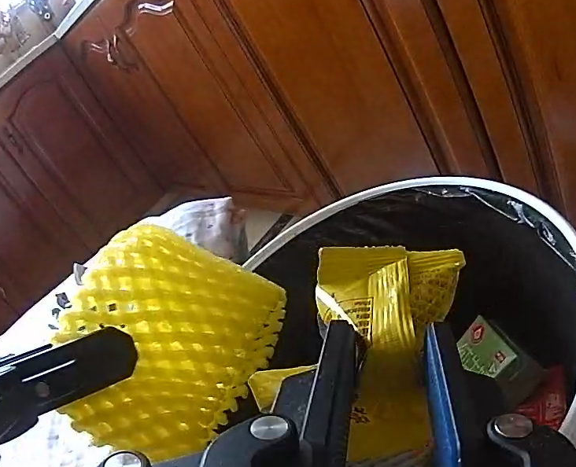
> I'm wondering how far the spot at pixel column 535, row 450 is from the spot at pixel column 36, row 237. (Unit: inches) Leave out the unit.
65.7
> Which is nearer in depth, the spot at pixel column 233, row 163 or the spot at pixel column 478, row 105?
spot at pixel column 478, row 105
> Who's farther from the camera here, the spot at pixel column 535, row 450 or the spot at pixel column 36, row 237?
spot at pixel column 36, row 237
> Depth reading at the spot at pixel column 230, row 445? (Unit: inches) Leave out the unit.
2.9
